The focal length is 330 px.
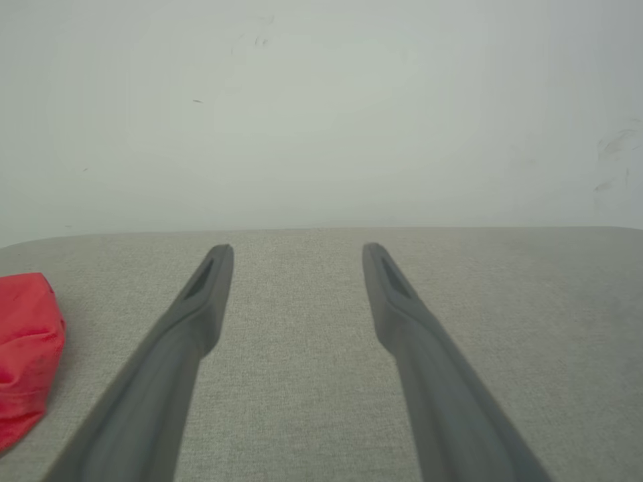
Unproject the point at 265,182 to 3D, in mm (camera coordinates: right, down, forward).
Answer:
(-106, -110, 604)

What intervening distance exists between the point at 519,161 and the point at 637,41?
298 millimetres

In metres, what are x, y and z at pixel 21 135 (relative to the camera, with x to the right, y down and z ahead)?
(-0.501, -0.176, 0.502)

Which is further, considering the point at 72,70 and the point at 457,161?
the point at 457,161

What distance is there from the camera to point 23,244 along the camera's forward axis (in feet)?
1.39

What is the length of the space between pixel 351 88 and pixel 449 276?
35.9cm

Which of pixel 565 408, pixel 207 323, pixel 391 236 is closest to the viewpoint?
pixel 207 323

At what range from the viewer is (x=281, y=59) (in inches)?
20.15

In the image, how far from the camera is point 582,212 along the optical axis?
0.75m

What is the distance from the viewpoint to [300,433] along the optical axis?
0.694ft

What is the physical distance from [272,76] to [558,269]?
494mm

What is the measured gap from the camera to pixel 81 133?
517 mm

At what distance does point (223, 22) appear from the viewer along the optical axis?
1.558 ft

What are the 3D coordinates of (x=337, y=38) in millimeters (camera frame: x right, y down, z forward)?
(25, -324, 509)

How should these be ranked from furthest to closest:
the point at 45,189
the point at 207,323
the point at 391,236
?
the point at 45,189, the point at 391,236, the point at 207,323

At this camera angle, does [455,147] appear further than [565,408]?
Yes

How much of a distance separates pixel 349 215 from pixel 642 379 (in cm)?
48.1

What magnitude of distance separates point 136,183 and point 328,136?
356 millimetres

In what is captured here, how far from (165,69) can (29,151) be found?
280 mm

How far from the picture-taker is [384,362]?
0.26 meters

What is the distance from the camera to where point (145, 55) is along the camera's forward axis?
1.569ft

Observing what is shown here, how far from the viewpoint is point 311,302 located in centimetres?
32.1

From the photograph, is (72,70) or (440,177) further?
(440,177)
